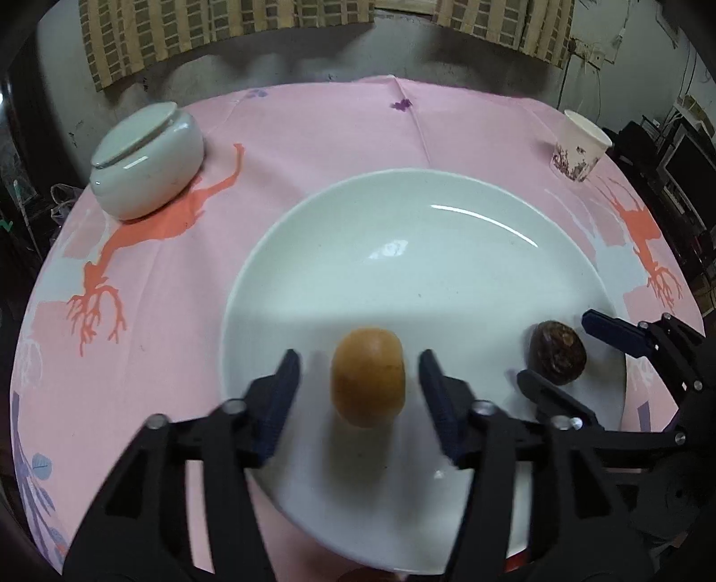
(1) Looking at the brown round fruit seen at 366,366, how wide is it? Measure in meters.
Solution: 0.031 m.
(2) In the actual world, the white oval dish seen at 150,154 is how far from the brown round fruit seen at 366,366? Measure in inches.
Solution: 9.9 in.
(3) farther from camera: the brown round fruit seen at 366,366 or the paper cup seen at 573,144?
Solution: The paper cup.
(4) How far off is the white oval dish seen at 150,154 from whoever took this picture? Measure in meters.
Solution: 0.174 m.
